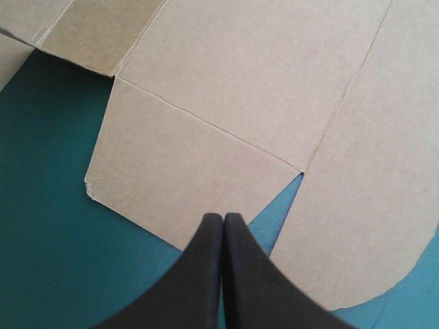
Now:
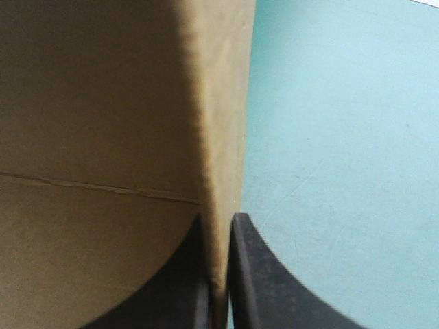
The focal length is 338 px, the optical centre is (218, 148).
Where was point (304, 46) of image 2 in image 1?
out of view
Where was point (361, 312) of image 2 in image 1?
[364, 40]
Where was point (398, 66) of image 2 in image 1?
out of view
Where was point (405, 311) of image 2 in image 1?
[396, 38]
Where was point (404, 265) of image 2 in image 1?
[400, 12]
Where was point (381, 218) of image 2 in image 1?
out of view
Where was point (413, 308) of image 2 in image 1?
[403, 36]
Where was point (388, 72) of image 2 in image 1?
out of view
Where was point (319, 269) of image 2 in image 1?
[336, 18]
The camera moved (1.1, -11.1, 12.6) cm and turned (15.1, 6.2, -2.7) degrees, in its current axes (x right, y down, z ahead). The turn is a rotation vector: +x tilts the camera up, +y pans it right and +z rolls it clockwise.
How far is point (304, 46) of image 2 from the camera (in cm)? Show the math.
Same point in image 1: out of view, so can't triangulate
Estimated depth ≈ 36.4 cm
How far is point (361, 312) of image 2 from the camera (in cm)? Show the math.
Same point in image 1: (364, 40)
Lens distortion: small
Corrected for the turn = (364, 40) rotated by (-15.1, -6.2, 2.7) degrees = (319, 140)
Disparity in y = 140 − 312 = -172 px
Pixels from centre = 140 − 148 = -8 px
Depth = (focal length × move down − pixels from centre × move ahead) / disparity = (338 × (-11.1) − (-8) × 12.6) / (-172) = (-3751.8 − (-100.8)) / (-172) = -3651 / (-172) = 21.2 cm
